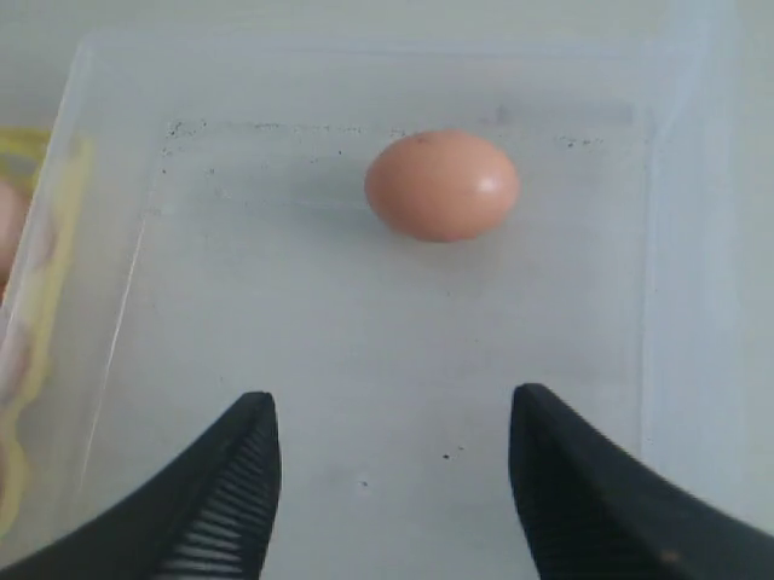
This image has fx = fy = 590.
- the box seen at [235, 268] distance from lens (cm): 26.7
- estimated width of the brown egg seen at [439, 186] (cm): 4.0
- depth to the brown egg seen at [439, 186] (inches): 8.2
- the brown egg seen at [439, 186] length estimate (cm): 5.6
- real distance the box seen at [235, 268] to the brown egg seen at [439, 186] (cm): 10.9
